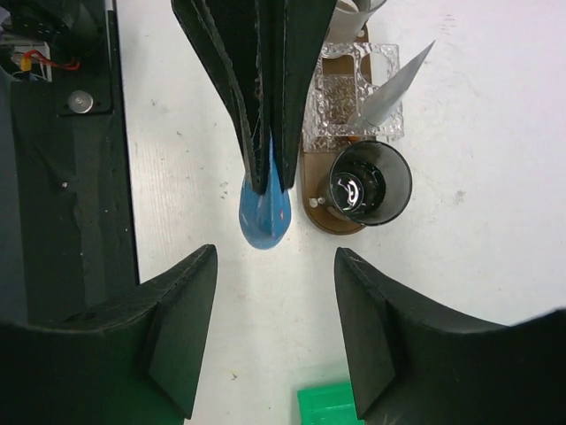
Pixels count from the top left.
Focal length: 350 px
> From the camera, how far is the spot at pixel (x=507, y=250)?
approx. 48.4 centimetres
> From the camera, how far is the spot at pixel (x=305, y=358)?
approx. 45.3 centimetres
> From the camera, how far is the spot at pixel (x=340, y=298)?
approx. 13.4 centimetres
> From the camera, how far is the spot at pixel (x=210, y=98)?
approx. 46.0 centimetres
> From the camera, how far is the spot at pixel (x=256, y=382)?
approx. 44.6 centimetres
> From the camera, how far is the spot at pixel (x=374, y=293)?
approx. 9.3 centimetres
